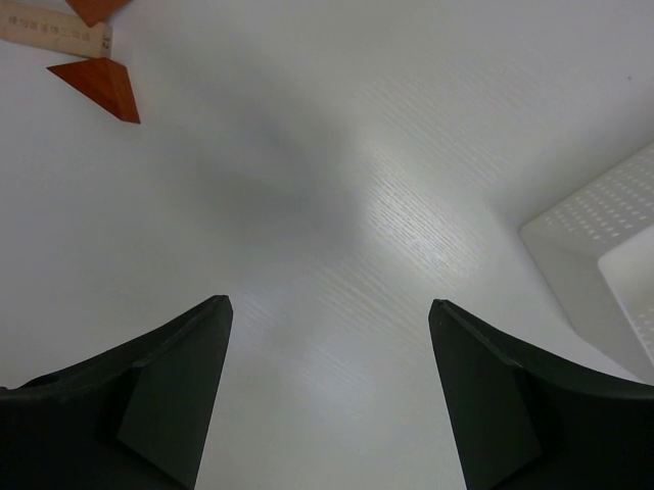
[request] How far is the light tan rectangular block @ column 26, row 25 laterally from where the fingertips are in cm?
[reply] Left: 20.7 cm
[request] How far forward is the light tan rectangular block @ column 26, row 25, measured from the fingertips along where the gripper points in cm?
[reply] ~21.7 cm
